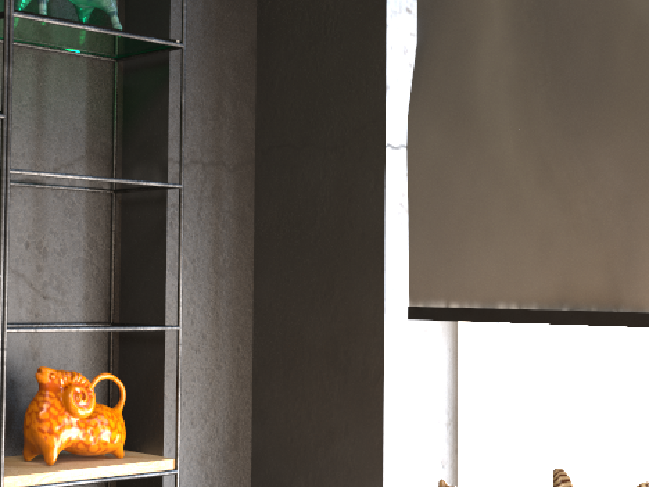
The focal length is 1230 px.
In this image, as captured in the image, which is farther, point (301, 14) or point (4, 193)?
point (301, 14)

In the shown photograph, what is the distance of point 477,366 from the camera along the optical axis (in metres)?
3.06

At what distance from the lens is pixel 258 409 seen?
3.15m

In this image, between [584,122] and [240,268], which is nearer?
[584,122]

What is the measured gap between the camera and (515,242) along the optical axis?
2652 millimetres

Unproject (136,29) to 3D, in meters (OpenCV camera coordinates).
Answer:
(-0.48, -0.54, 3.08)

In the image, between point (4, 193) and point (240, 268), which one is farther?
point (240, 268)

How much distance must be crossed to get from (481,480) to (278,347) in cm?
59

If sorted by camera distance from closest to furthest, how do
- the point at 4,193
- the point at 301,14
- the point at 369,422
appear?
1. the point at 4,193
2. the point at 369,422
3. the point at 301,14

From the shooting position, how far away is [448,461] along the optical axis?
3053mm

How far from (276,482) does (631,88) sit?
4.33 ft

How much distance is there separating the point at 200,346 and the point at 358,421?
44cm

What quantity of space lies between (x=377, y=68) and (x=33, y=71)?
0.83 m

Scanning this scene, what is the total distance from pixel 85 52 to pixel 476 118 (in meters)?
0.98

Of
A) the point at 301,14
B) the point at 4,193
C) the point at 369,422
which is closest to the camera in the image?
the point at 4,193

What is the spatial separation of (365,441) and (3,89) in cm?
117

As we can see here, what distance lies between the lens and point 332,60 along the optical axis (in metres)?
3.02

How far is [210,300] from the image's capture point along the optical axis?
307 centimetres

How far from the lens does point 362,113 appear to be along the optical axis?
2.95m

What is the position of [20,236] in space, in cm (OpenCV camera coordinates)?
(-72, -2, 287)

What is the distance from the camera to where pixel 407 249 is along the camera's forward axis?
2951 millimetres

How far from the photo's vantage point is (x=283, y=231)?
3.12 metres

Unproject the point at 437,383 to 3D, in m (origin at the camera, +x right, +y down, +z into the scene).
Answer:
(0.27, 0.34, 3.03)
